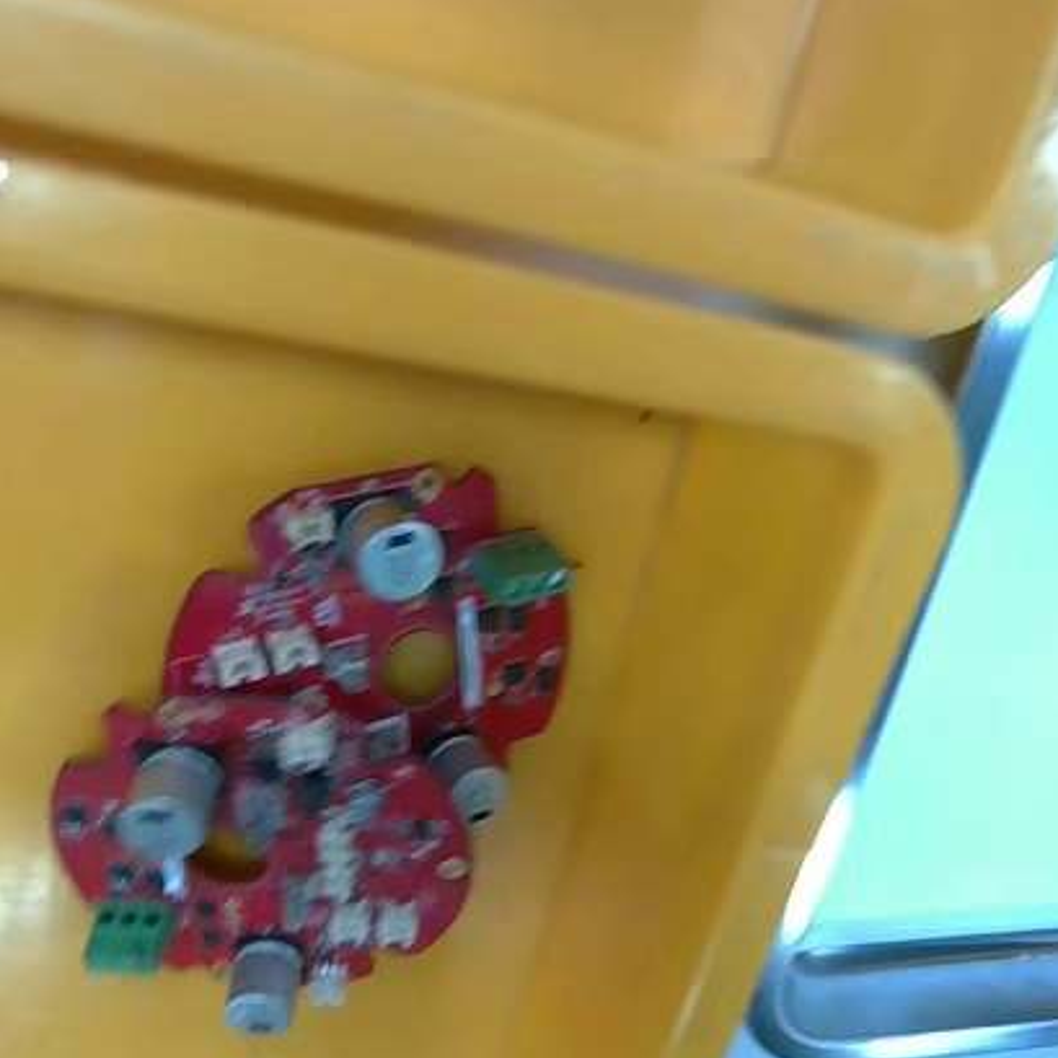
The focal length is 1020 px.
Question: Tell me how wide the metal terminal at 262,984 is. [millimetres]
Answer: 15 mm

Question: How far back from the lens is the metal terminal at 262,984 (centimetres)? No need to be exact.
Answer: 23 cm

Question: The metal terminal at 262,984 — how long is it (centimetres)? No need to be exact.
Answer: 2 cm

